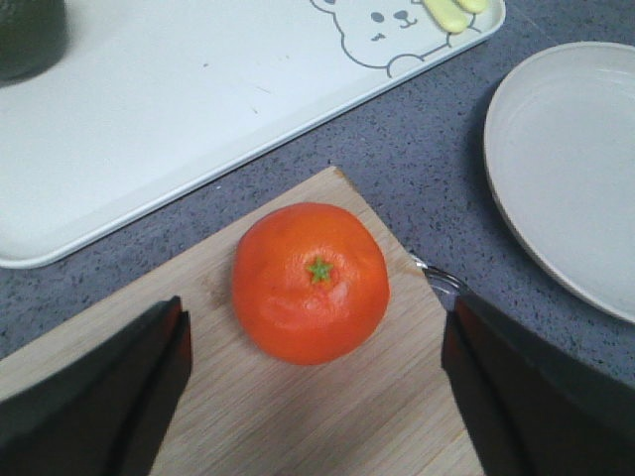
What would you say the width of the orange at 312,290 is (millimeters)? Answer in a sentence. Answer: A gripper closing on the orange at 312,290 needs an opening of about 67 millimeters.
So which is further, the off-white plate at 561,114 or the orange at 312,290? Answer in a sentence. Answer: As for the off-white plate at 561,114 and the orange at 312,290, the farther away is the off-white plate.
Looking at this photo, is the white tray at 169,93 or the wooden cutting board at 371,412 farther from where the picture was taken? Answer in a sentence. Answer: Of the white tray at 169,93 and the wooden cutting board at 371,412, the one farther from the camera is the white tray.
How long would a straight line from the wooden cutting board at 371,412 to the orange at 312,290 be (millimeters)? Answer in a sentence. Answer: A string stretched from the wooden cutting board at 371,412 to the orange at 312,290 would measure 75 millimeters.
